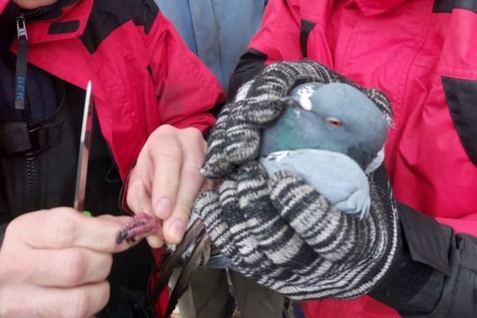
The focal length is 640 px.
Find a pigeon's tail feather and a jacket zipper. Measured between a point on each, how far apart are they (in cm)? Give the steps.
Pigeon's tail feather: pixel (176, 258), depth ≈ 61.8 cm
Jacket zipper: pixel (26, 110), depth ≈ 71.2 cm
Gap across the image ≈ 23.1 cm
Depth gap = 71.2 - 61.8 = 9.4 cm
Distance = sqrt(gap across the image^2 + depth gap^2) = sqrt(23.1^2 + 9.4^2) = 24.9 cm
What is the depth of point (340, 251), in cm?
52.0
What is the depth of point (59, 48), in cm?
72.8
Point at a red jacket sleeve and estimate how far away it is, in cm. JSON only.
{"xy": [180, 79], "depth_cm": 83.8}
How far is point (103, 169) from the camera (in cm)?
81.1
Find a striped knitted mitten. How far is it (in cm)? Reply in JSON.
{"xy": [292, 207], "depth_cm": 51.8}
